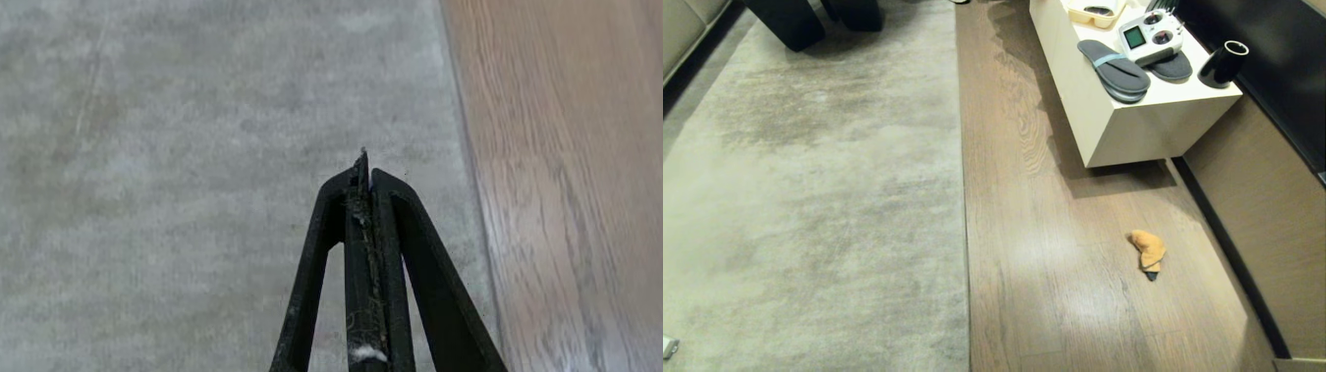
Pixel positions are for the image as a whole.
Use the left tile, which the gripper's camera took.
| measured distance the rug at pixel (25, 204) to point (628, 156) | 72 centimeters |
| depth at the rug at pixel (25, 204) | 73 centimeters |
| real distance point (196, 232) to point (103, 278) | 12 centimeters |
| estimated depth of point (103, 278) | 70 centimeters |
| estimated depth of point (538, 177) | 76 centimeters |
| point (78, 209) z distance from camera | 73 centimeters |
